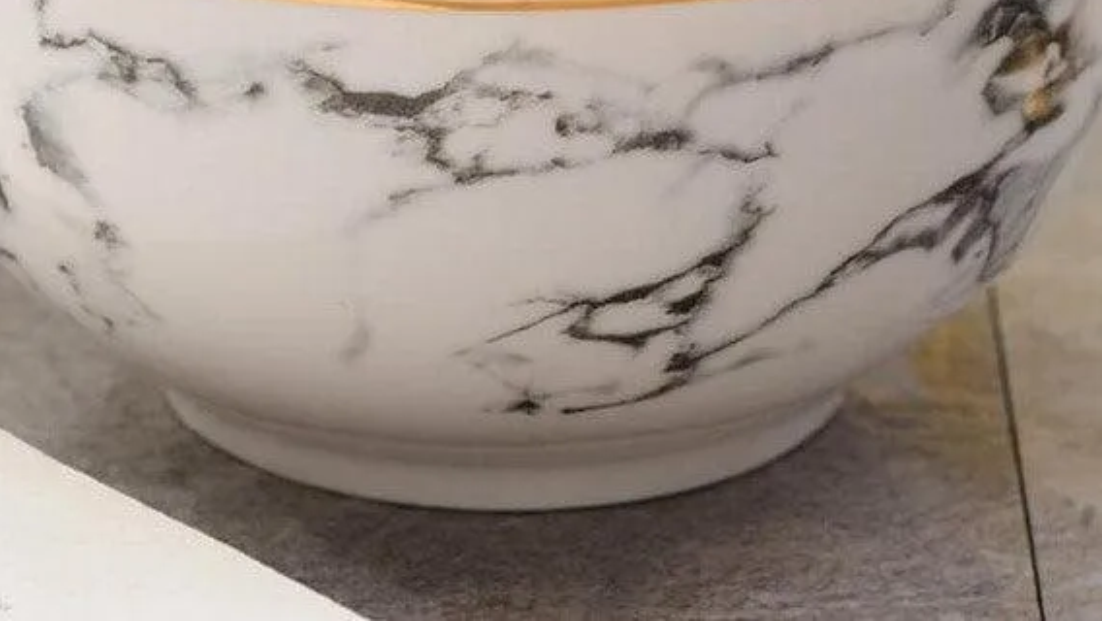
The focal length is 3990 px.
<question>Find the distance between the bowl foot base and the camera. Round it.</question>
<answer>40 centimetres.</answer>
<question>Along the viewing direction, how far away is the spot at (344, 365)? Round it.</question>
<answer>38 centimetres.</answer>
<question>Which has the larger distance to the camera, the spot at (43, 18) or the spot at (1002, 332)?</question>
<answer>The spot at (1002, 332).</answer>
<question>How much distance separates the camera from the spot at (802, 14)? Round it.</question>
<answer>36 centimetres.</answer>
